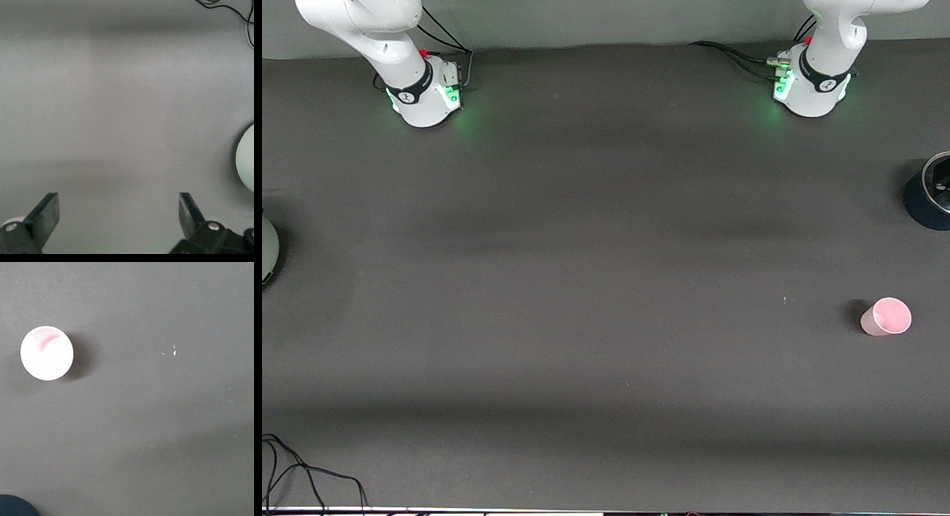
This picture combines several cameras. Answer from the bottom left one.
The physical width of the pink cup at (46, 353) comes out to 78 millimetres.
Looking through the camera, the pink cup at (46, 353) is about 512 millimetres away.
